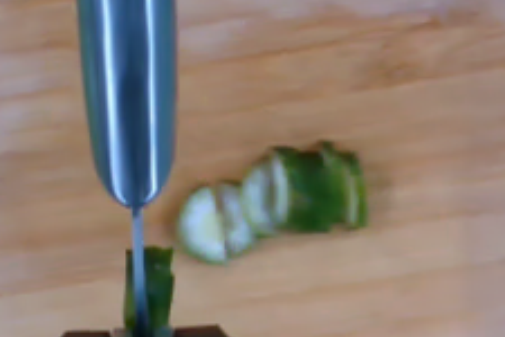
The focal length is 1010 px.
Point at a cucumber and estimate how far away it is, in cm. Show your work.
Pixel: (279, 196)
Opposite edges: (175, 224), (362, 176)
Size in pixels = √((362 - 175)² + (224 - 176)²) = 193 px
Real size ≈ 7.9 cm
Distance from the camera = focal length · real size / size in pixels = 1010 · 7.9 / 193 = 41.3 cm
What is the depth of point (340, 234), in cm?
42.8
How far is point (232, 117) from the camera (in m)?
0.42
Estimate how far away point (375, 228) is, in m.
0.43
